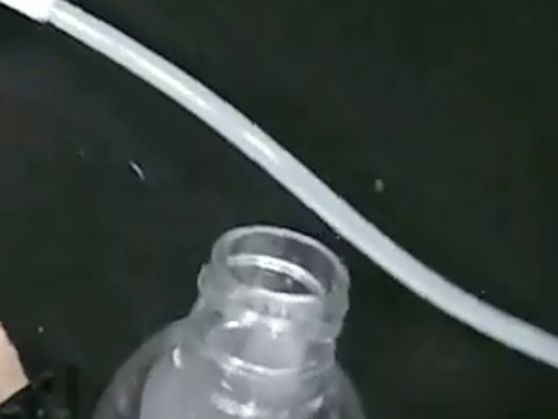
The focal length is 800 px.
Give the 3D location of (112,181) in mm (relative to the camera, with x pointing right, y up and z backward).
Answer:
(-25, 4, -122)

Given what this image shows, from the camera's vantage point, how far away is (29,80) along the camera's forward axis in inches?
4.55

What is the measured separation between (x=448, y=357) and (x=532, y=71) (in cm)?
4.4

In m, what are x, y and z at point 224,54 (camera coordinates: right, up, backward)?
(-0.007, 0.021, -0.111)

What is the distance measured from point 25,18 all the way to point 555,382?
95 millimetres

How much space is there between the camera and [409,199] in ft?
0.388

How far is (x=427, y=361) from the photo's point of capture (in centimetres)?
12.9

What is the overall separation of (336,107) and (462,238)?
0.087 feet

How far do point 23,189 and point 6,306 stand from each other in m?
0.024

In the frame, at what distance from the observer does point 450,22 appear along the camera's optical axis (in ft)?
0.355

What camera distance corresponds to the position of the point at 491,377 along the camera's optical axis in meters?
0.130

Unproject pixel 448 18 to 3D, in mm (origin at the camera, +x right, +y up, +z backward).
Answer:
(21, 24, -108)

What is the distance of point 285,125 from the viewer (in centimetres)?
11.5

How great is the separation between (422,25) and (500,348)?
0.166 ft

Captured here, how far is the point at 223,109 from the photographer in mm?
113

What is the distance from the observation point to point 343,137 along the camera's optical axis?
11.5 centimetres

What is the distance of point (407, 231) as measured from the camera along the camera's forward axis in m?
0.120
